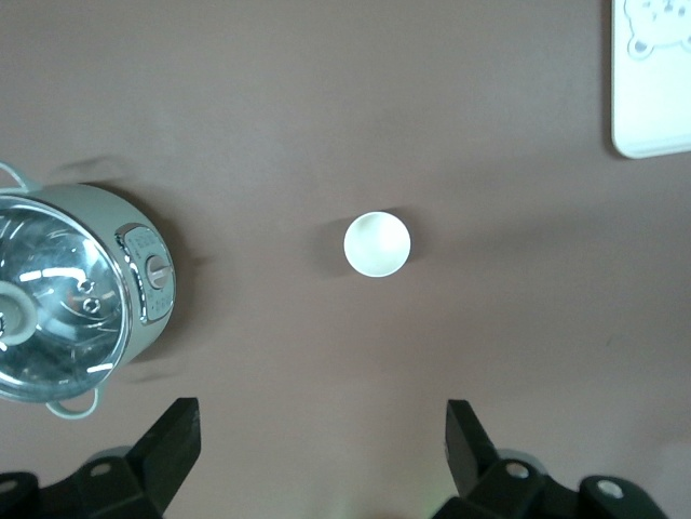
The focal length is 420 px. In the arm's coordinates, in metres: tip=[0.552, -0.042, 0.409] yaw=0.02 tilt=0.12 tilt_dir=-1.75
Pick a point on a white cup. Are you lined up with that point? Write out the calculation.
White cup: pixel (378, 238)
Going straight down, the gripper lands at: (346, 257)
Gap right in the image: about 0.038 m
Gap up in the image: about 0.019 m
Image right, in the arm's axes = (cos(yaw), sin(yaw)) = (cos(0.02), sin(0.02)) = (1.000, 0.020)
Image up, in the arm's axes = (-sin(yaw), cos(yaw)) = (-0.020, 1.000)
Move = gap right * image right + gap up * image up = 0.038 * (1.000, 0.020) + 0.019 * (-0.020, 1.000) = (0.038, 0.020) m
Target = tip + move = (0.552, -0.042) + (0.038, 0.020) = (0.590, -0.022) m
Length of the move = sqrt(0.038^2 + 0.020^2) = 0.043 m
Lined up (within 0.02 m)? 0.043 >= 0.02, so no
